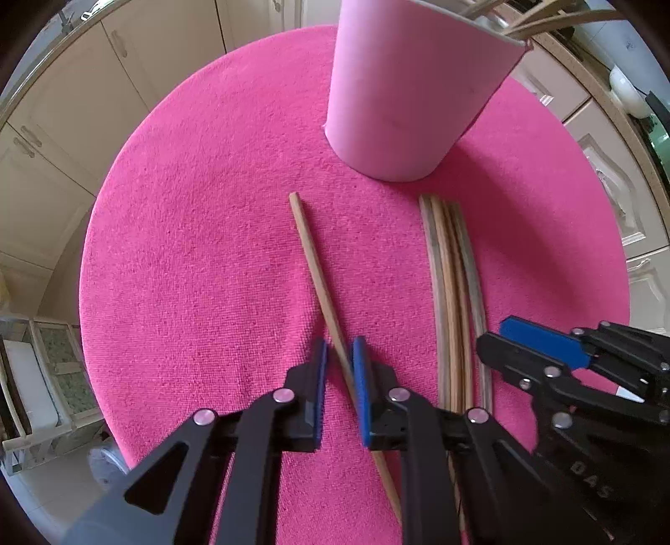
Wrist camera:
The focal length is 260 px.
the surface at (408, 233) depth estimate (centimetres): 13.4
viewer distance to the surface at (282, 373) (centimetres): 11.4
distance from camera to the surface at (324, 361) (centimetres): 10.2
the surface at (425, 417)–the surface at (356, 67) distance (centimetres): 13.5
